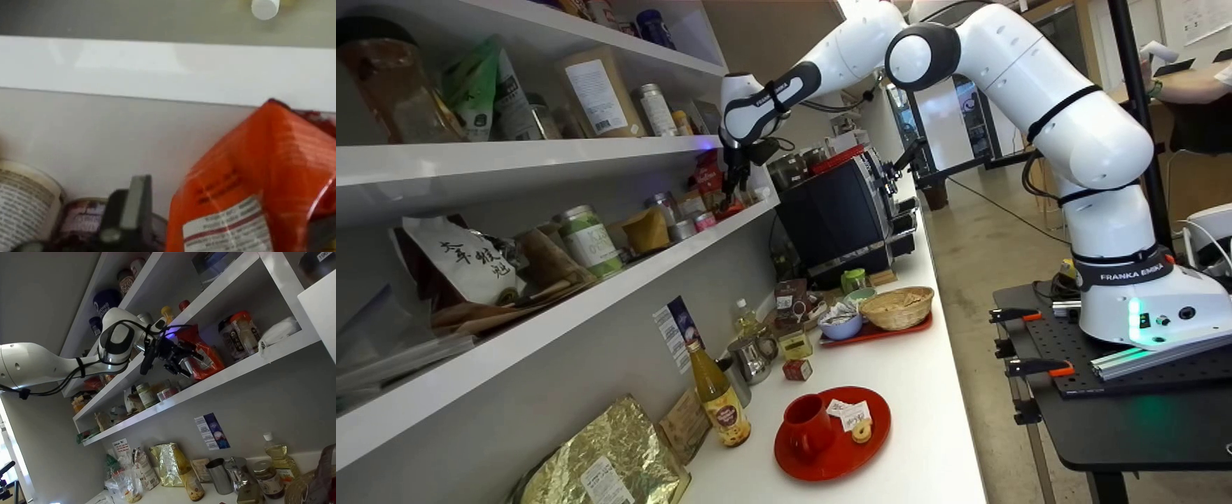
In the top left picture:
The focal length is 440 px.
Of the spot at pixel (253, 83) and the spot at pixel (302, 247), the camera is farther from the spot at pixel (253, 83).
Between the spot at pixel (123, 155) and the orange packet at pixel (270, 183), the nearer to the camera turns out to be the orange packet at pixel (270, 183).
Measured from the camera, the spot at pixel (64, 103) is 22.5 centimetres away.
The estimated depth of the spot at pixel (111, 87) from the camera is 21.3 centimetres.
The estimated depth of the spot at pixel (219, 126) from the camera is 20.4 centimetres.
